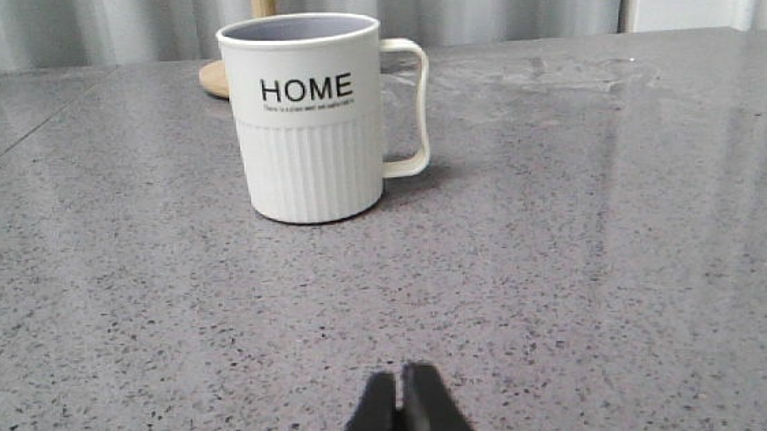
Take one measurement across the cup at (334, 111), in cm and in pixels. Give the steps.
True size ≈ 11.6 cm
Opposite edges: (314, 12), (356, 214)
Apparent size = √((356 − 314)² + (214 − 12)²) = 206 px
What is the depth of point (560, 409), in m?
0.23
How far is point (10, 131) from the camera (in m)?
0.53
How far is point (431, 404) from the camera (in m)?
0.10
